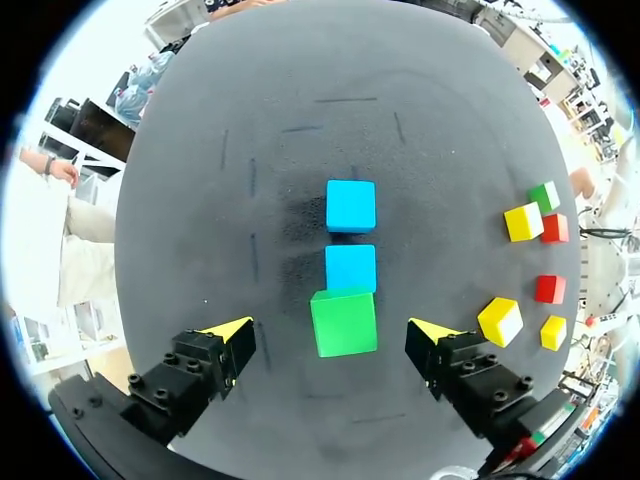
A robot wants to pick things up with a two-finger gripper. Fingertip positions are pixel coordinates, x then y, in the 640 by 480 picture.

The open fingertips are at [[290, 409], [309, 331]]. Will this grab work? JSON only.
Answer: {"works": false, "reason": "finger_hits_object"}

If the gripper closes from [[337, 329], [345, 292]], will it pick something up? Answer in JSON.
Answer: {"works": false, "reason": "too_narrow"}

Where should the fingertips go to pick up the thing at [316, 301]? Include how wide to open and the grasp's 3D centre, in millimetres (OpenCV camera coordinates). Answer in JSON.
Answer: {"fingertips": [[300, 315], [384, 307]], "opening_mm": 52, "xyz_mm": [8, 42, 124]}

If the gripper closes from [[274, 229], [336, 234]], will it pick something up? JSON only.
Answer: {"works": false, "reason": "finger_hits_object"}

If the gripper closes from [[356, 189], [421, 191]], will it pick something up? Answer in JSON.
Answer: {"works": false, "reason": "finger_hits_object"}

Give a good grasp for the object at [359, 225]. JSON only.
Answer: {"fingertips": [[312, 212], [384, 213]]}

